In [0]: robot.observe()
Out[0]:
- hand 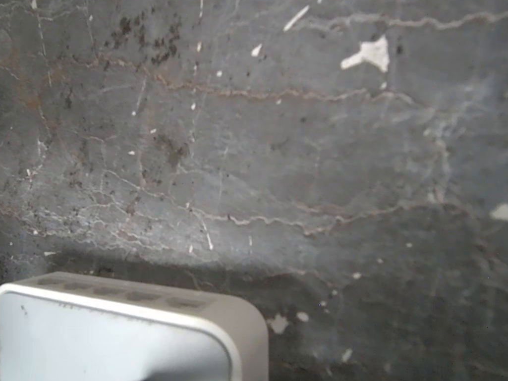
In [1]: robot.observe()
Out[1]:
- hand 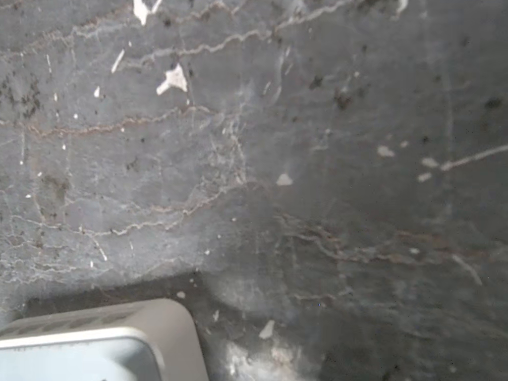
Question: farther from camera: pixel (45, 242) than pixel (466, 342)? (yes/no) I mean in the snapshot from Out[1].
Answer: yes

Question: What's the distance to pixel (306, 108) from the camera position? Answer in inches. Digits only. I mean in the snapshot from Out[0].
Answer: 3.8

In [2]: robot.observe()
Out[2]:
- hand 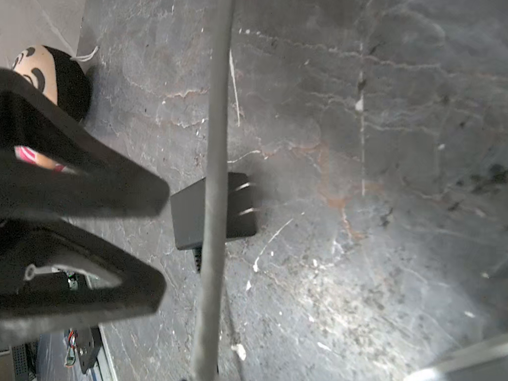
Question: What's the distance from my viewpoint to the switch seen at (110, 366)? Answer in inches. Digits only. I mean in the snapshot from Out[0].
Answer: 3.6

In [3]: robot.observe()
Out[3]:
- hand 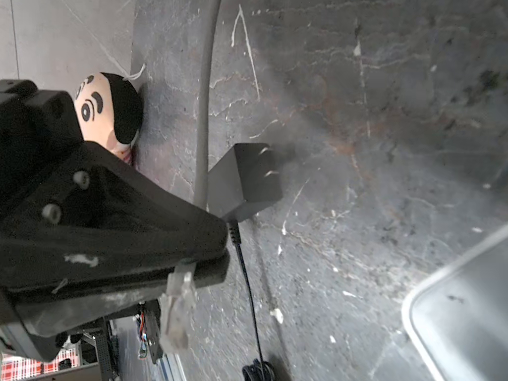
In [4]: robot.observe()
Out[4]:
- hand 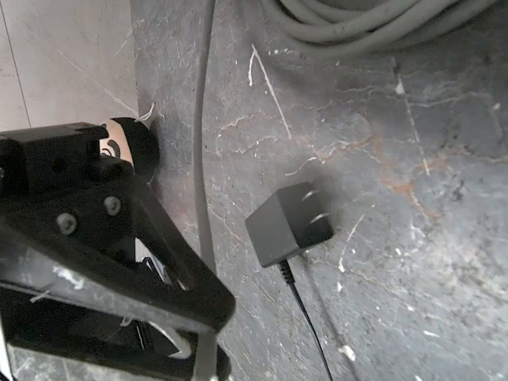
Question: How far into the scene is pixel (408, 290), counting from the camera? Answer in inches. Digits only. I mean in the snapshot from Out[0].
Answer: 3.5

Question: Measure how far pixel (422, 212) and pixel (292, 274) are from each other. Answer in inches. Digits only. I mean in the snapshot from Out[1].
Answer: 1.5

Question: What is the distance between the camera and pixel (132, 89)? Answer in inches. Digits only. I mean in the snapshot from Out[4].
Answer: 24.2

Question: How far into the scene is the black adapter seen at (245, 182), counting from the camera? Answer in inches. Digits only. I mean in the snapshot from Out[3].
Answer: 7.5

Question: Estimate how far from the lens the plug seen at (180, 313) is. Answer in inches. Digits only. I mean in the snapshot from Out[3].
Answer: 4.3

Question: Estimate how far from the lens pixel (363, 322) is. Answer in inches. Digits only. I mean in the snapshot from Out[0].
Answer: 3.6

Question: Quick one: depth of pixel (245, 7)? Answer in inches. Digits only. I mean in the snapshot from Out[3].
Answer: 9.1

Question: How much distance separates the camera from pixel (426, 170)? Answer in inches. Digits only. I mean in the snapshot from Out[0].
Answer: 3.4

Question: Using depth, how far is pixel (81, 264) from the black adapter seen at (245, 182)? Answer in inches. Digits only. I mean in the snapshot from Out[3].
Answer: 4.1

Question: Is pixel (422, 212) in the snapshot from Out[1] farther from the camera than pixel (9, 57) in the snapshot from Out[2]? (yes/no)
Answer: no

